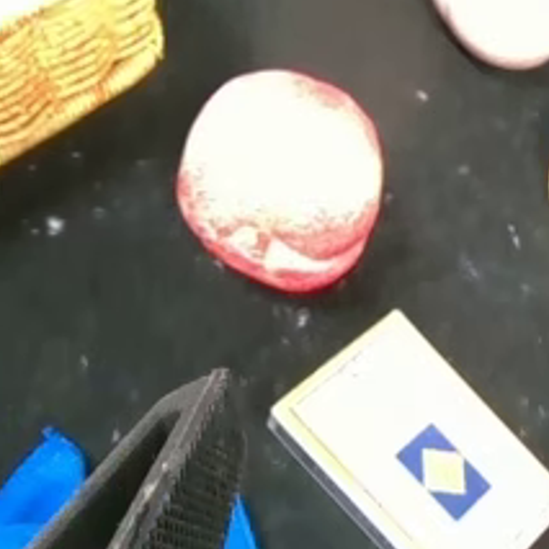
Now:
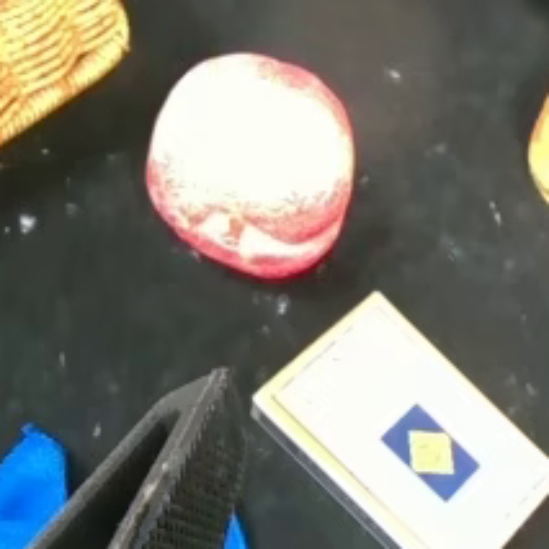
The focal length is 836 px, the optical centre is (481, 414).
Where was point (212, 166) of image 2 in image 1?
[243, 178]
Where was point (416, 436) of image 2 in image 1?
[430, 455]
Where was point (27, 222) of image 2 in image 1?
[54, 225]
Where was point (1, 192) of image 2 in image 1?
[30, 193]
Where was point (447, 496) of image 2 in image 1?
[457, 515]
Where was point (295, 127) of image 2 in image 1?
[327, 146]
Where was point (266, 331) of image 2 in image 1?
[286, 343]
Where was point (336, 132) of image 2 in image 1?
[367, 153]
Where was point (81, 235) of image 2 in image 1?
[107, 240]
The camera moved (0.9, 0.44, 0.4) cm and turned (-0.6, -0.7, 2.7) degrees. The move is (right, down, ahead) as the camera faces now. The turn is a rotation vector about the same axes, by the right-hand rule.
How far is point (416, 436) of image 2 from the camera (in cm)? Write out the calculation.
Match in image 1: (430, 455)
Lens distortion: small
Corrected for the turn = (430, 455) rotated by (0.6, 0.7, -2.7) degrees = (442, 448)
Disparity in x = 442 - 416 = 26 px
Pixels from centre = 442 - 481 = -39 px
Depth = (focal length × move right - pixels from centre × move ahead) / disparity = (836 × 0.9 - (-39) × 0.4) / 26 = (752.4 - (-15.6)) / 26 = 768 / 26 = 29.5 cm
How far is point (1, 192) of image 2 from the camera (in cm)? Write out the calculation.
Match in image 1: (30, 193)
Lens distortion: small
Corrected for the turn = (30, 193) rotated by (0.6, 0.7, -2.7) degrees = (32, 206)
Disparity in x = 32 - 1 = 31 px
Pixels from centre = 32 - 481 = -449 px
Depth = (focal length × move right - pixels from centre × move ahead) / disparity = (836 × 0.9 - (-449) × 0.4) / 31 = (752.4 - (-179.6)) / 31 = 932 / 31 = 30.1 cm
